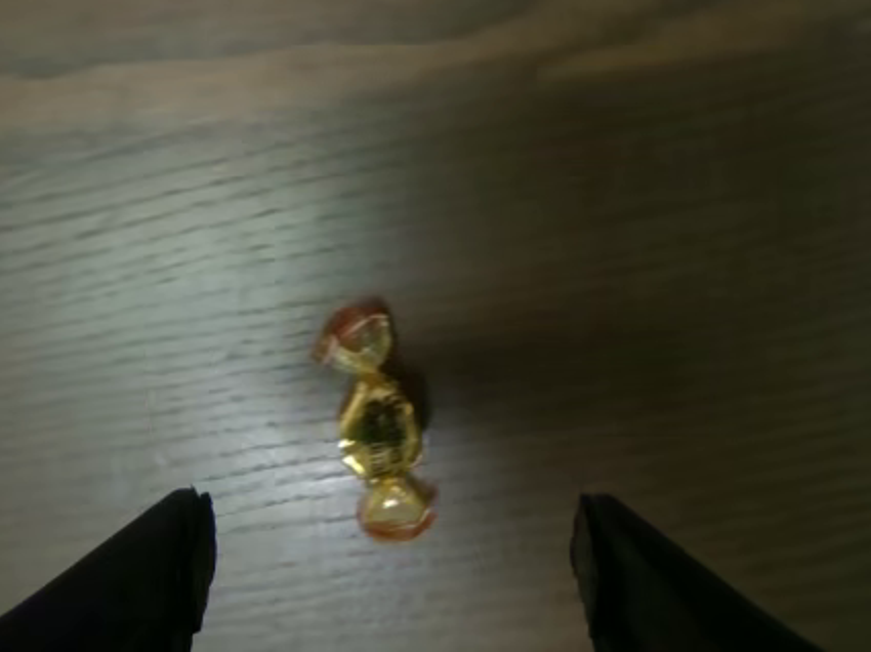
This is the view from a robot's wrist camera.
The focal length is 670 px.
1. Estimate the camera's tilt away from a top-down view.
9°.
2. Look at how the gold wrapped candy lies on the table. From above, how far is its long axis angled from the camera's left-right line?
76°.
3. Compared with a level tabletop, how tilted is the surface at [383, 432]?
15°.
